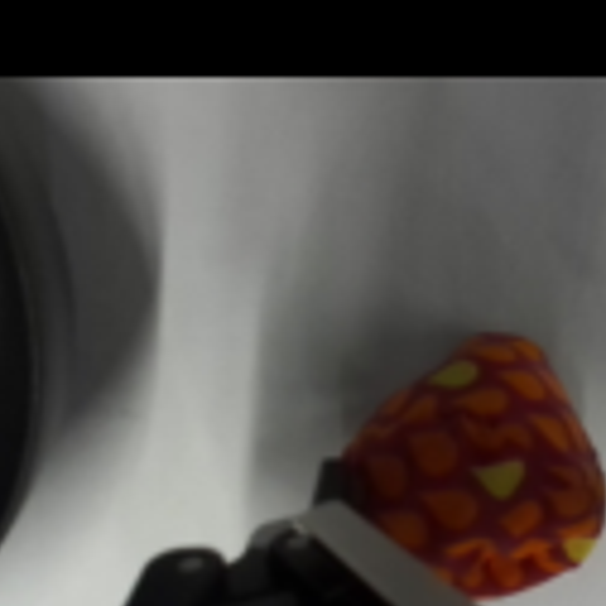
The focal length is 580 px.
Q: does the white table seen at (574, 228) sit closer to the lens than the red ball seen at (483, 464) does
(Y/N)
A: N
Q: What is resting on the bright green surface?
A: The surface is whitish-grey, not green
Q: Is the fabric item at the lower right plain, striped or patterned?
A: Patterned
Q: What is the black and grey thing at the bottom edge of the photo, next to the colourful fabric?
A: Part of a gripper
